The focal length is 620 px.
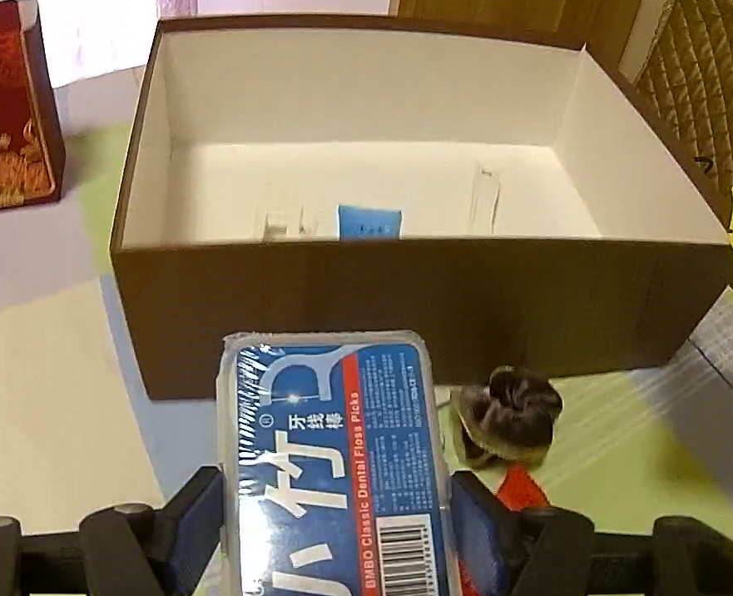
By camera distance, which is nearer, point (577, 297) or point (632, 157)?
point (577, 297)

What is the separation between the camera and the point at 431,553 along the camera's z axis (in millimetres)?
123

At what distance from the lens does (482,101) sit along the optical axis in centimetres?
49.4

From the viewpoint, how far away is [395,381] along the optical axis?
144 millimetres

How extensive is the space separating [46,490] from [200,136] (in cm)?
30.4

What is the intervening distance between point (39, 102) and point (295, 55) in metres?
0.189

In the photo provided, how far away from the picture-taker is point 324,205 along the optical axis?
1.485 feet

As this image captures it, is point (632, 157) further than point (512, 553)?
Yes

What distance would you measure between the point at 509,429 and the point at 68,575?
0.831ft

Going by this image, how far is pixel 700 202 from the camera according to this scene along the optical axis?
34.8cm

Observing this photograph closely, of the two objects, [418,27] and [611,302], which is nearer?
[611,302]

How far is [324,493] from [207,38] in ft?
1.250

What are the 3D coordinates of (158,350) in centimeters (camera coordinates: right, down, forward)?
(-10.2, 2.5, 29.2)

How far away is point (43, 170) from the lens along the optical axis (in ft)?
1.307

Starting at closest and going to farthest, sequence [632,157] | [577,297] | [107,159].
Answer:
[577,297], [632,157], [107,159]

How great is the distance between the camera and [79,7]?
47.76 inches

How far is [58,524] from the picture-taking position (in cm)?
27.1

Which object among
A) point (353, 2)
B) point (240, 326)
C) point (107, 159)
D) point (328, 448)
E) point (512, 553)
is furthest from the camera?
point (353, 2)

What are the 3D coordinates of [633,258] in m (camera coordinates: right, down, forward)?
(0.137, -0.021, 0.297)

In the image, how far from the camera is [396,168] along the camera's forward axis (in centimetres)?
49.1

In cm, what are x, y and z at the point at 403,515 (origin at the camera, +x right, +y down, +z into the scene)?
(0.8, 4.6, 12.7)

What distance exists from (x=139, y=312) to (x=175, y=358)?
3.9cm

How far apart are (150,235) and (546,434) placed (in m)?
0.246
